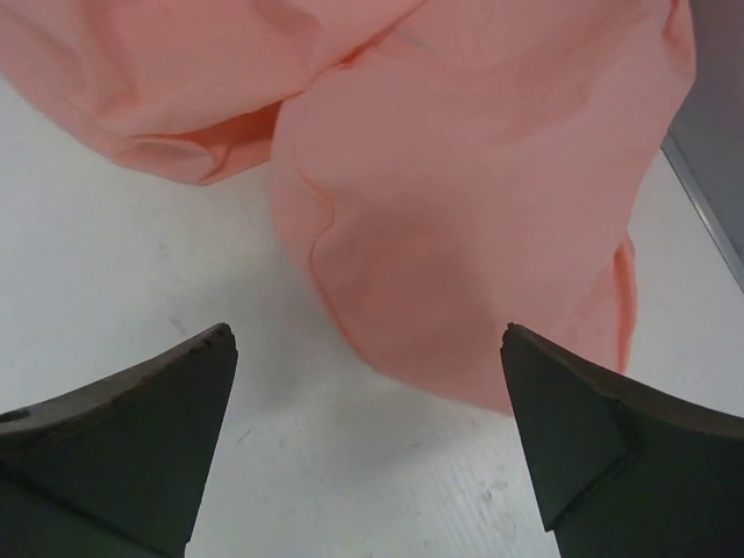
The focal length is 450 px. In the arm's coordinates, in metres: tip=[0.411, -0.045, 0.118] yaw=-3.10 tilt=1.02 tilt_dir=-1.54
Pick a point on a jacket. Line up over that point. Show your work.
Jacket: at (465, 210)
Spot straight below the gripper: (369, 336)
Offset right in the picture ≈ 0.033 m
Offset up in the picture ≈ 0.043 m
Picture right, in the arm's axes = (cos(yaw), sin(yaw)) = (cos(-3.10), sin(-3.10)) = (-0.999, -0.042)
Picture up, in the arm's axes = (-sin(yaw), cos(yaw)) = (0.042, -0.999)
Move = offset right · picture right + offset up · picture up = 0.033 · (-0.999, -0.042) + 0.043 · (0.042, -0.999) = (-0.031, -0.044) m
Target = tip + move = (0.411, -0.045) + (-0.031, -0.044) = (0.380, -0.089) m
Distance to move = √((-0.031)² + (-0.044)²) = 0.054 m
Lined up to begin with (within 0.02 m)? 0.054 ≥ 0.02, so no
